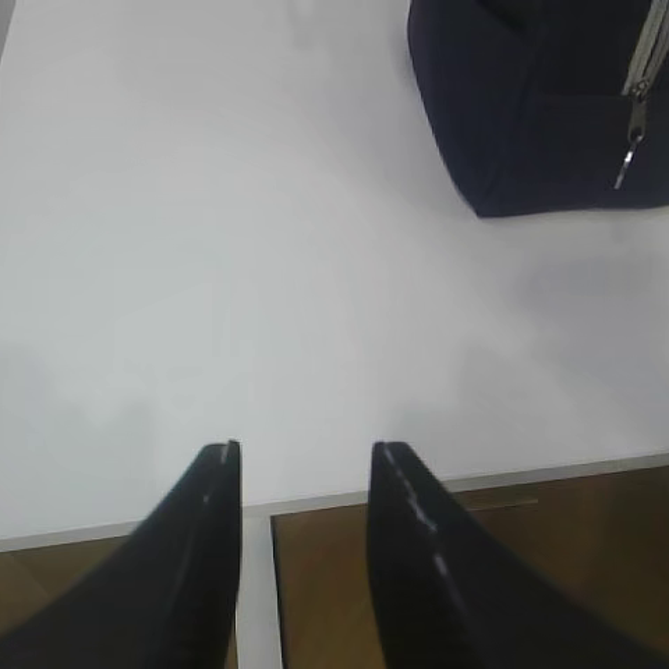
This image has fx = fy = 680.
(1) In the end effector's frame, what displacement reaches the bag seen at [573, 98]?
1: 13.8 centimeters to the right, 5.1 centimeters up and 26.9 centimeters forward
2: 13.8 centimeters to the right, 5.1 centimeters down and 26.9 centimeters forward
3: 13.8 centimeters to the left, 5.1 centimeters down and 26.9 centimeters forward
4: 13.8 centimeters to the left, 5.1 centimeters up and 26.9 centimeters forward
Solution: 1
